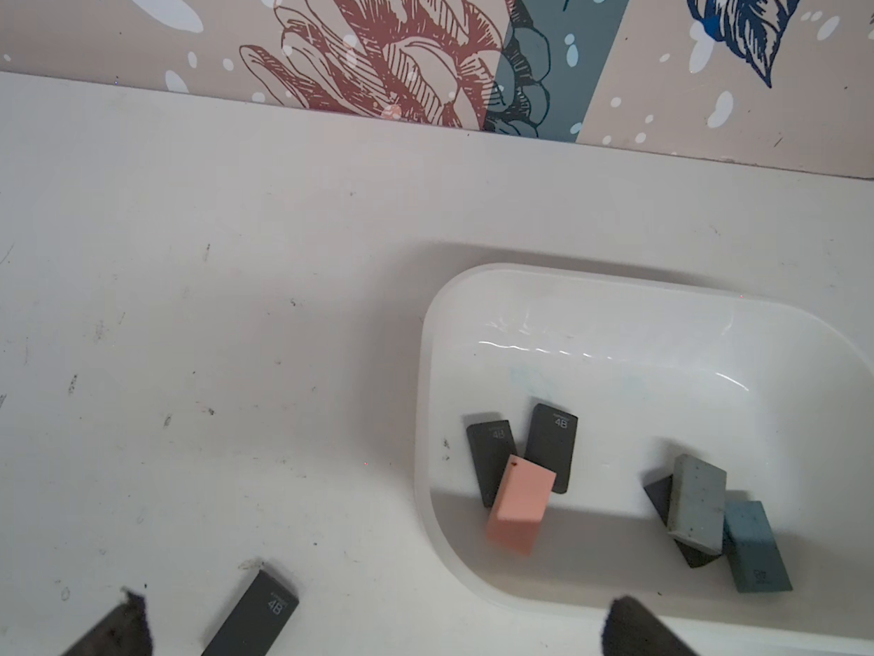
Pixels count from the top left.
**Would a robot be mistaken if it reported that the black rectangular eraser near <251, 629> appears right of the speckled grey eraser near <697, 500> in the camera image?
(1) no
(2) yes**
2

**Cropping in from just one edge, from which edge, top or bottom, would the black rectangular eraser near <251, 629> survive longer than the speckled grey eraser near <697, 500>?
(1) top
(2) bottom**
1

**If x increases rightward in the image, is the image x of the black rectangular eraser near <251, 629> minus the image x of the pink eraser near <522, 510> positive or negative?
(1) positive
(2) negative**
2

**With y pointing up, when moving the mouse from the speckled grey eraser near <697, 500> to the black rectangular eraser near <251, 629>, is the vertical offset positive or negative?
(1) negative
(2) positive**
1

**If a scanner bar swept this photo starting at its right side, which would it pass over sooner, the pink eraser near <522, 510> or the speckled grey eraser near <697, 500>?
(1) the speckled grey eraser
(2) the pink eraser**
1

